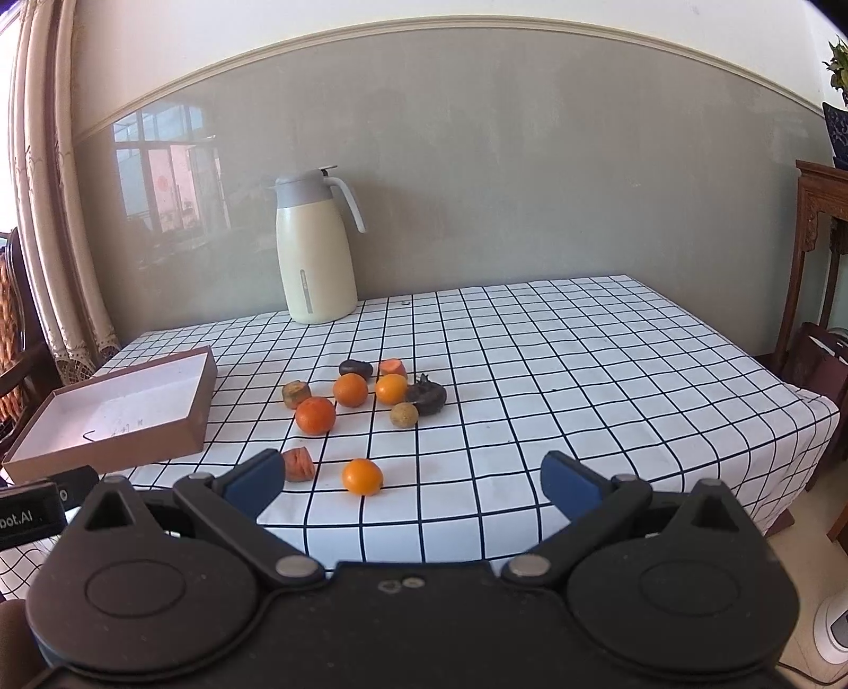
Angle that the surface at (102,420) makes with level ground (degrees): 1
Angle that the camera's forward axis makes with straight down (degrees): 65
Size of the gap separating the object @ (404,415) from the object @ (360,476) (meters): 0.075
